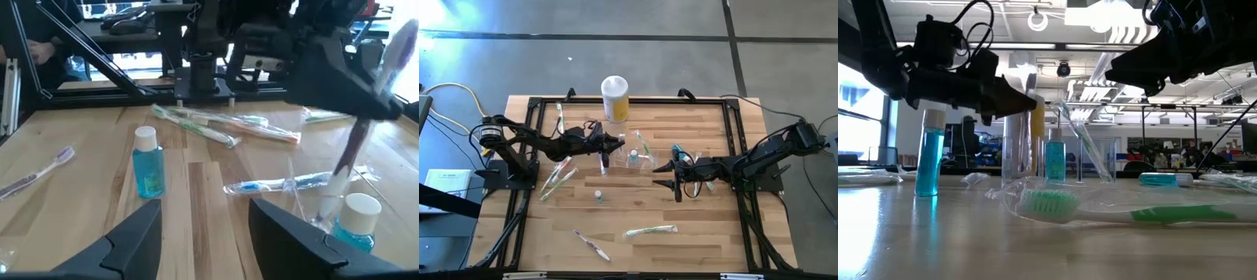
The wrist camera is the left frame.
> What is the two-direction offset between the gripper axis and the small blue bottle located at (355, 220)? Answer in centimetres. Answer in JSON. Positive means right and down.
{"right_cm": 10.5, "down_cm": 5.1}
> How far is the small blue bottle located at (355, 220) from where the picture was taken? Answer in centimetres. Answer in JSON.
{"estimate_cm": 19.1}
